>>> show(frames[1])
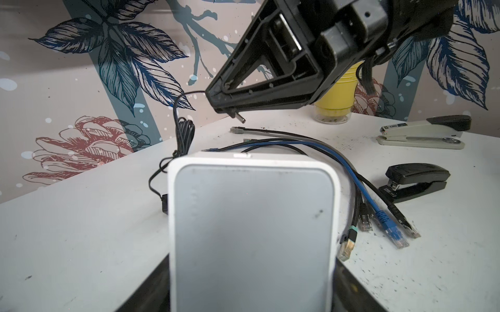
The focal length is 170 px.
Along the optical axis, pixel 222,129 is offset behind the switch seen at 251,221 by 510 mm.
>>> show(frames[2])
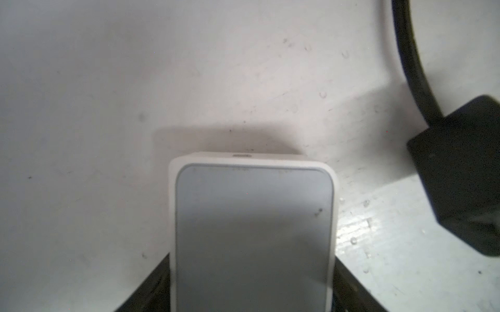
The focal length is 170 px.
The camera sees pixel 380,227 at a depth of 98 mm.
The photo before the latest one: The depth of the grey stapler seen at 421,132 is 379 mm.
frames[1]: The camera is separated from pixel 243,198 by 69 mm.
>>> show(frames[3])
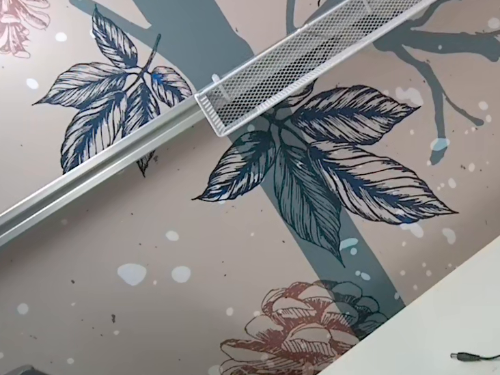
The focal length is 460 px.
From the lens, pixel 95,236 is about 667 mm away.
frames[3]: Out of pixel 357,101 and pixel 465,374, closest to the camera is pixel 465,374.
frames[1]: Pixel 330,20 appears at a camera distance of 105 mm.
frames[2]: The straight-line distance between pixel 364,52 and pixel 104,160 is 155 mm.
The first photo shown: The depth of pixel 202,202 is 69 mm.
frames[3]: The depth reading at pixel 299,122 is 640 mm.
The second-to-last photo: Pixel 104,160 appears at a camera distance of 100 mm.
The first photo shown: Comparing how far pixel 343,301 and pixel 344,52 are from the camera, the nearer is pixel 343,301.
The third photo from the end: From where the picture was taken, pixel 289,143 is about 420 mm away.
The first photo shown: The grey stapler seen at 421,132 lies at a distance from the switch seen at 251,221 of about 490 mm.
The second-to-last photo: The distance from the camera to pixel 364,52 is 95 mm.
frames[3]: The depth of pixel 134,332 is 687 mm.
